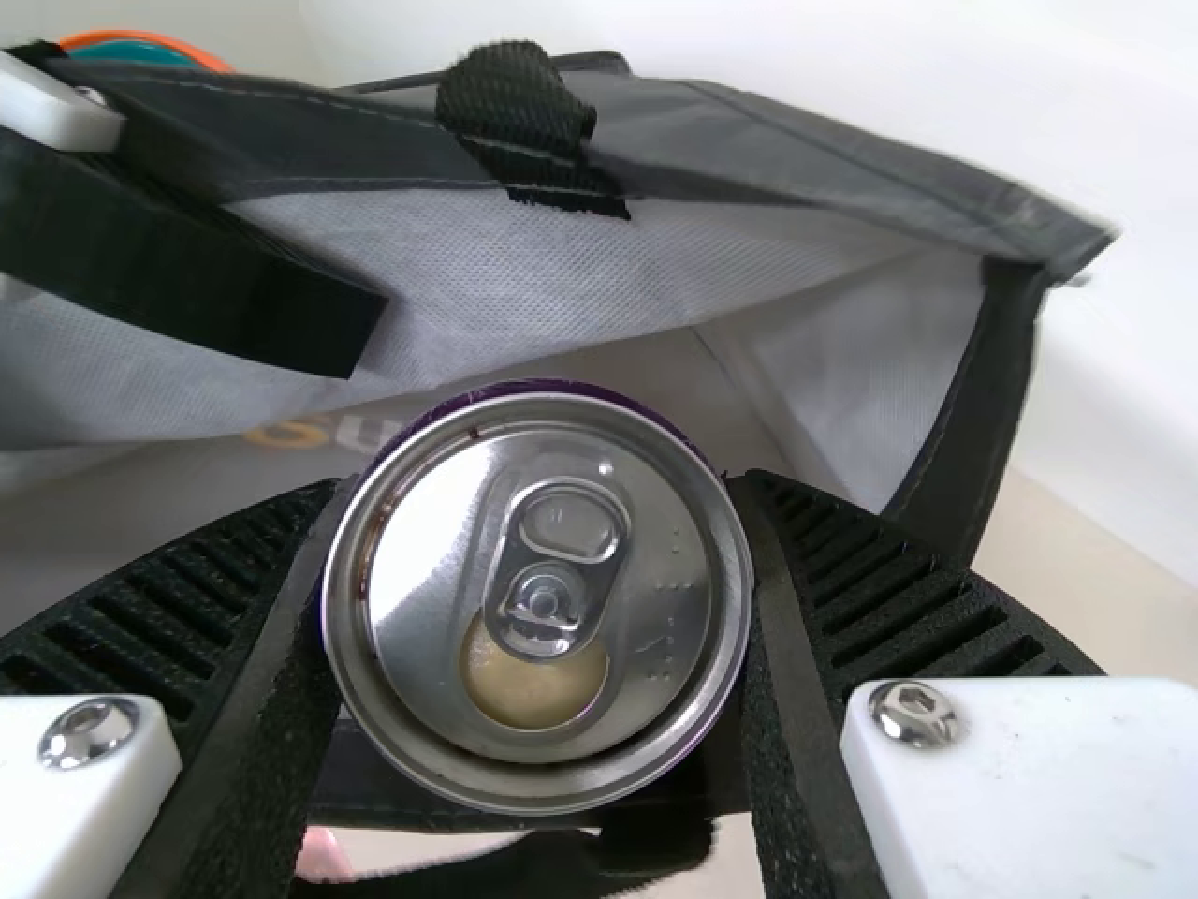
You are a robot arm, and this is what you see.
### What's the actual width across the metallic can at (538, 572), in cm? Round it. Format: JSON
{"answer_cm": 5}

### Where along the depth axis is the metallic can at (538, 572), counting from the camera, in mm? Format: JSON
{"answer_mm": 92}

